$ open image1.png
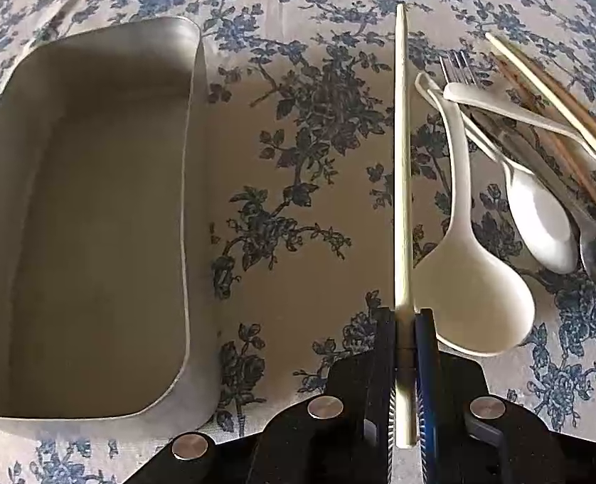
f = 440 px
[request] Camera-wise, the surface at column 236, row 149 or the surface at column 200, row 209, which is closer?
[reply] The surface at column 200, row 209 is closer.
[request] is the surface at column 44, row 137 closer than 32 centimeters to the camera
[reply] Yes
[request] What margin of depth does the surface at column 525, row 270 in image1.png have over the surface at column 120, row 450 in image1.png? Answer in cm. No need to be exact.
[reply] 3 centimeters, approximately.
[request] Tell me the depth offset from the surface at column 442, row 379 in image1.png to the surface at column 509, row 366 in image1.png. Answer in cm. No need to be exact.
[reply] The surface at column 509, row 366 in image1.png is 9 centimeters farther back.
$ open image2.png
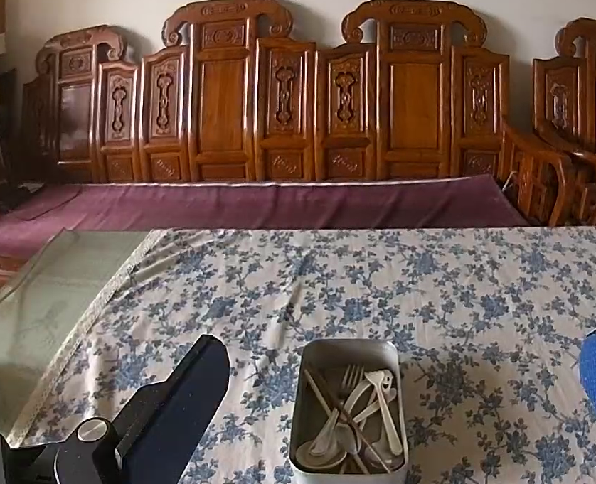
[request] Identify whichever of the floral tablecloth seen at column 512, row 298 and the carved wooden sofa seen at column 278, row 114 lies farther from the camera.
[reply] That would be the carved wooden sofa.
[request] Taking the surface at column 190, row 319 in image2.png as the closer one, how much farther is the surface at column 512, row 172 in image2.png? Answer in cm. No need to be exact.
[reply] It's 62 centimeters deeper.
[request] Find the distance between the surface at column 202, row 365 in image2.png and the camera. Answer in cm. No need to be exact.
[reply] 11 centimeters from the camera.
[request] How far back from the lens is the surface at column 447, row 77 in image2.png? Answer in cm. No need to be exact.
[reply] 141 centimeters from the camera.
